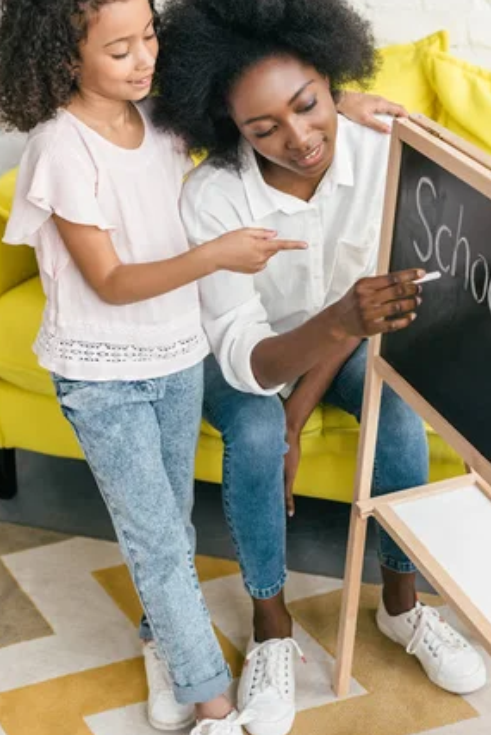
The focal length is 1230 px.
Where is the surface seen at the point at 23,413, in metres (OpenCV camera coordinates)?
(-0.42, 0.09, 2.37)

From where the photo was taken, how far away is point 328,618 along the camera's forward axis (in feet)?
6.92

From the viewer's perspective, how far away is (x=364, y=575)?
222 centimetres

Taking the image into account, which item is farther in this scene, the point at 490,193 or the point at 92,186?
the point at 92,186

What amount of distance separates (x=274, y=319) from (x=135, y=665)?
611mm

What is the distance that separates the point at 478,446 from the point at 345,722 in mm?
605

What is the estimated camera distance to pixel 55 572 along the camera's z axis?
7.45 feet

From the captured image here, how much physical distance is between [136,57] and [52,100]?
0.40ft

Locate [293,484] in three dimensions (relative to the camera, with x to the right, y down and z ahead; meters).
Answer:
(0.09, 0.21, 2.20)

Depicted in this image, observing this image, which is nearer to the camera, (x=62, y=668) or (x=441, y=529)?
(x=441, y=529)

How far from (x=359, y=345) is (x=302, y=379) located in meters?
0.11

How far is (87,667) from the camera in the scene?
2.03 metres

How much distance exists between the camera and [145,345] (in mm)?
1671

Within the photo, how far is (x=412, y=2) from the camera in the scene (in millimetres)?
2641

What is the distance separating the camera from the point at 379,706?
6.25 feet

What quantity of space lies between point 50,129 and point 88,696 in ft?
2.98

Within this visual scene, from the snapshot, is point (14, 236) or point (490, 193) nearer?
point (490, 193)

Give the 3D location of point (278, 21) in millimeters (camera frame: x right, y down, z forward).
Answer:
(46, -487, 1725)

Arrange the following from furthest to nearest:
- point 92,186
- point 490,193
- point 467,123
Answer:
point 467,123
point 92,186
point 490,193

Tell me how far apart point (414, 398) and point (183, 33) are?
0.61 meters

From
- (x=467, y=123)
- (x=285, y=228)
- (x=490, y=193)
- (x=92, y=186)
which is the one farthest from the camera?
(x=467, y=123)

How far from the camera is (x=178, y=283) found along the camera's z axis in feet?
5.13

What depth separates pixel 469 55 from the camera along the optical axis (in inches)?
104
